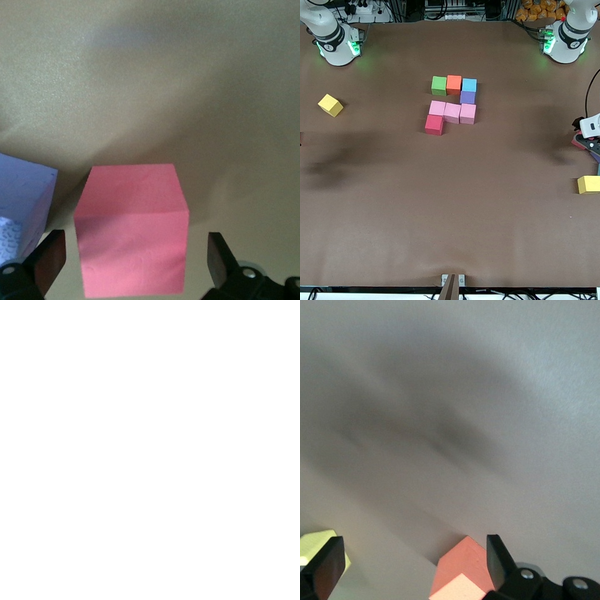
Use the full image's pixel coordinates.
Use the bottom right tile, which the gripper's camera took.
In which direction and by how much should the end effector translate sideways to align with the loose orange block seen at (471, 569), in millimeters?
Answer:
right: 55
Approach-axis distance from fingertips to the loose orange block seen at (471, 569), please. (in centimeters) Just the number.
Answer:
9.3
